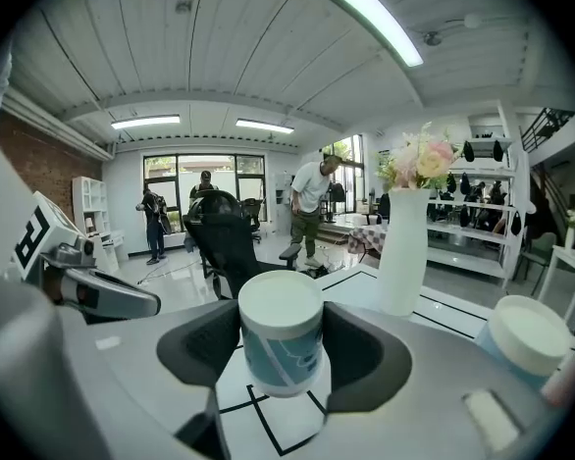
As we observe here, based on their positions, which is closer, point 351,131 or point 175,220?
point 351,131

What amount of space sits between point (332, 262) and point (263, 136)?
12.385 ft

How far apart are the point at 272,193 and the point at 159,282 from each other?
3.579m

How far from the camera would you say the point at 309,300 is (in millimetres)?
80

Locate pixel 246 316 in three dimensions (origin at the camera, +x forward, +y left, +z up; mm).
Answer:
(72, 22, -47)

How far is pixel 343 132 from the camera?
324.7 cm

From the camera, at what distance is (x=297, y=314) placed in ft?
0.234

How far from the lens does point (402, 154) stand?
0.610ft

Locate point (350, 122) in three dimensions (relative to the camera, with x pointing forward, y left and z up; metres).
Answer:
(2.953, -1.529, 2.581)

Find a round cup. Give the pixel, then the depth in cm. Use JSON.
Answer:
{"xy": [280, 329], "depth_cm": 6.6}

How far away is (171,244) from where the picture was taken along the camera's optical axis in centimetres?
330.9

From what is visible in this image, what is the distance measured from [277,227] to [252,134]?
2718 millimetres

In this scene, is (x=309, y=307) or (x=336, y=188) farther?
(x=336, y=188)

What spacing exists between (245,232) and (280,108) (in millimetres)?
2891

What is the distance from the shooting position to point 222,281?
32.30 inches

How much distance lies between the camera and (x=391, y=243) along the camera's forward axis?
245 millimetres

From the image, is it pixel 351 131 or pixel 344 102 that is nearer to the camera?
pixel 344 102

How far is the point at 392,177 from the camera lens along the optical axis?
217mm
